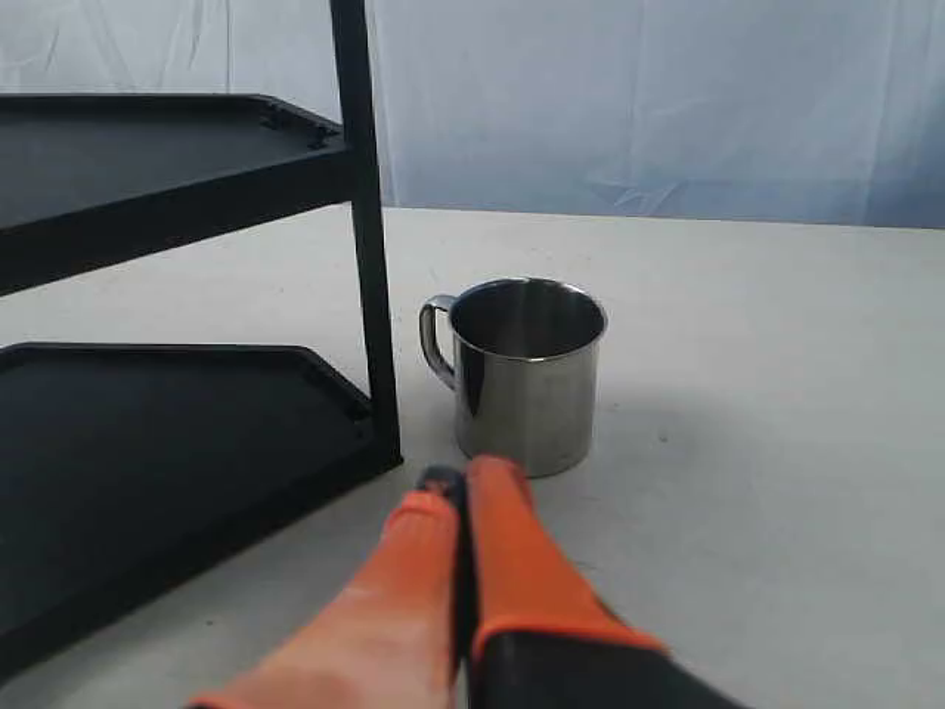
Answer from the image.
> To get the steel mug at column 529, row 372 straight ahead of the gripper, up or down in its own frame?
Down
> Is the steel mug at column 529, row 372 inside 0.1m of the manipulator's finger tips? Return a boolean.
False
